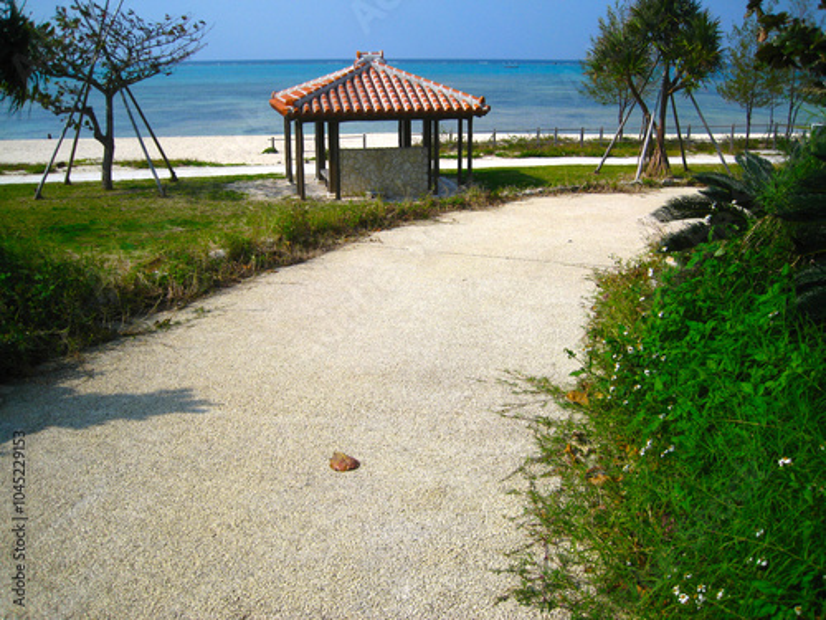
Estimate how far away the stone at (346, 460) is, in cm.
433.6
